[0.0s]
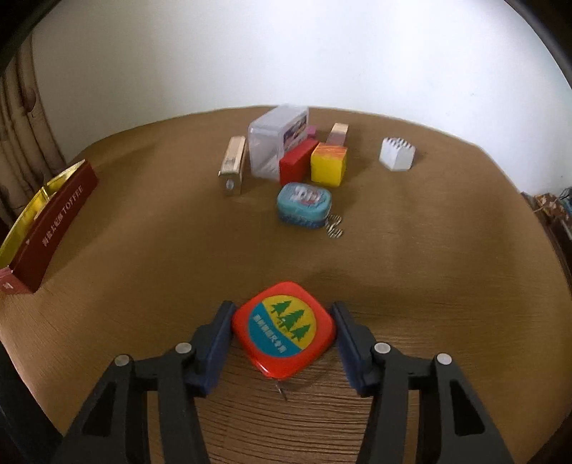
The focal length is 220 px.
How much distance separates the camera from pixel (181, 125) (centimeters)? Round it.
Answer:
38 centimeters
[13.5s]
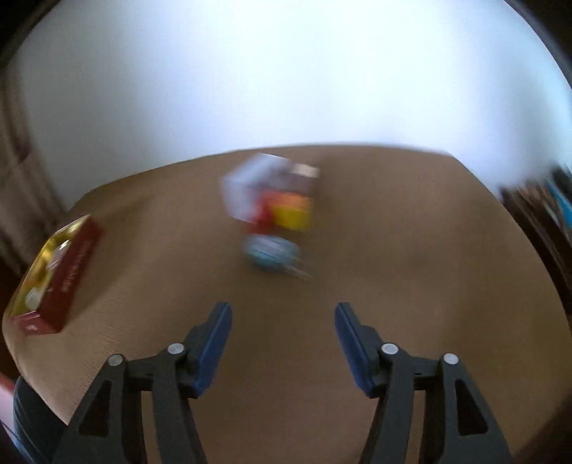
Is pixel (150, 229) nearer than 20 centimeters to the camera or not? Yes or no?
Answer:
No
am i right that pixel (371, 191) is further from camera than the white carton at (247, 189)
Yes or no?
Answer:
Yes
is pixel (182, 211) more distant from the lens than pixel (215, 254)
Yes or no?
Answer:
Yes
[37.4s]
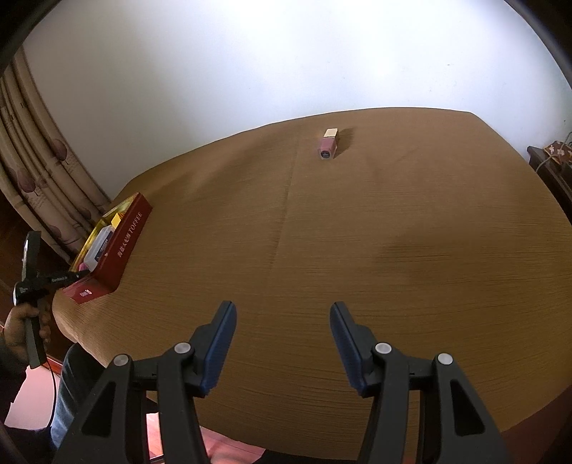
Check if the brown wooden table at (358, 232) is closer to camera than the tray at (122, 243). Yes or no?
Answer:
Yes
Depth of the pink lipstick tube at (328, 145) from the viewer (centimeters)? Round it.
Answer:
31 centimeters
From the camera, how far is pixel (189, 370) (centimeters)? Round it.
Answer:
7 centimeters
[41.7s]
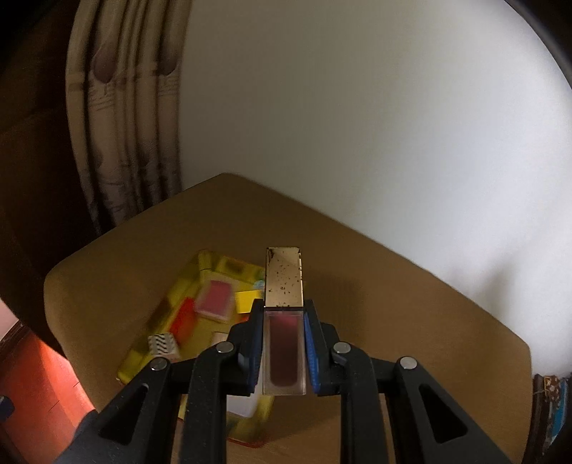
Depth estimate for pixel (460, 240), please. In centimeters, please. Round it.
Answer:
39 centimeters
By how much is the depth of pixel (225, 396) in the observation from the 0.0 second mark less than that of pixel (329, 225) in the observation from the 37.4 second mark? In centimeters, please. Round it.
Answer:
13 centimeters
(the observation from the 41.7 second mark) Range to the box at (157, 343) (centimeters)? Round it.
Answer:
23 centimeters
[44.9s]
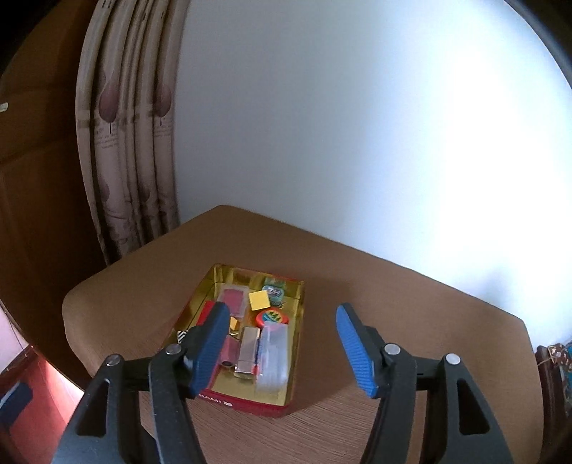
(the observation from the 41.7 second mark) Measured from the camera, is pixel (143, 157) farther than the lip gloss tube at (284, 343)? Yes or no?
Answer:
Yes
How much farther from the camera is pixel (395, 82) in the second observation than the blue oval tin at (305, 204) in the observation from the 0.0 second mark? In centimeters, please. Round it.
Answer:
16 centimeters
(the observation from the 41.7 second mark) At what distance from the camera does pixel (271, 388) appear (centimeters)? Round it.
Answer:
9 centimeters
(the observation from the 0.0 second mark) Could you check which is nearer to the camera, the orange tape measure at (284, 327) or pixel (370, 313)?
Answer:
The orange tape measure at (284, 327)
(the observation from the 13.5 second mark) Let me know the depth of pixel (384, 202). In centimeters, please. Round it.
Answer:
27 centimeters
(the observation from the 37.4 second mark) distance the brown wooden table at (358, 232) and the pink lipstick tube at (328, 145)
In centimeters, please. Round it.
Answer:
17 centimeters
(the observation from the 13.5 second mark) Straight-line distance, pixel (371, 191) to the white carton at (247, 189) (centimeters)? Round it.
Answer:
17 centimeters
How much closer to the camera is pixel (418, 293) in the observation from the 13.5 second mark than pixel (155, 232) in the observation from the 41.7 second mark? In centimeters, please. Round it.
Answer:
24 centimeters
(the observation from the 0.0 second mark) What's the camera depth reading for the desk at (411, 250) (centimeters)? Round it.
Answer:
16 centimeters
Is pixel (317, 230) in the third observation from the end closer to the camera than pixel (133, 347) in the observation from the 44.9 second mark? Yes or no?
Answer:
Yes
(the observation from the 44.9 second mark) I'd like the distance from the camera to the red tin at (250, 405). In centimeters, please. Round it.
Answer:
21 centimeters
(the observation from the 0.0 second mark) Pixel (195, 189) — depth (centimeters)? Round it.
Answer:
22 centimeters
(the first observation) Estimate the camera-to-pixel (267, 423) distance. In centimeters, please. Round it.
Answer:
9 centimeters
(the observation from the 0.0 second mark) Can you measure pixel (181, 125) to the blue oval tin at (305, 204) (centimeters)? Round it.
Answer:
39 centimeters
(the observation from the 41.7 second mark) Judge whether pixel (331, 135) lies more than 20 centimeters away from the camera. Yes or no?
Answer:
Yes
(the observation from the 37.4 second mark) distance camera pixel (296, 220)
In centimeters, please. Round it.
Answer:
25 centimeters
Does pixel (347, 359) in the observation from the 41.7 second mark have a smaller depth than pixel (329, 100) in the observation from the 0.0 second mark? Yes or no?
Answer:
Yes
